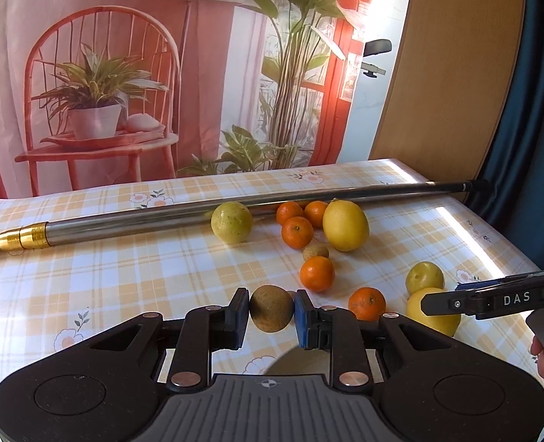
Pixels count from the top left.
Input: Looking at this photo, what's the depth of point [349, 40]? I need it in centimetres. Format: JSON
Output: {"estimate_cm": 66.1}
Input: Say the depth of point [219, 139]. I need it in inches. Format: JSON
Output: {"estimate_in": 29.1}
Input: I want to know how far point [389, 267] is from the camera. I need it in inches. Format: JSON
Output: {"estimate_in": 13.2}
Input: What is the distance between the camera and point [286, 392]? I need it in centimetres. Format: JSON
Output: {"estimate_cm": 5.5}
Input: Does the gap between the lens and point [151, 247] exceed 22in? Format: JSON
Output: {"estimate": false}
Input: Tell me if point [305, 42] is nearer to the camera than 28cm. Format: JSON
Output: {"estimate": false}
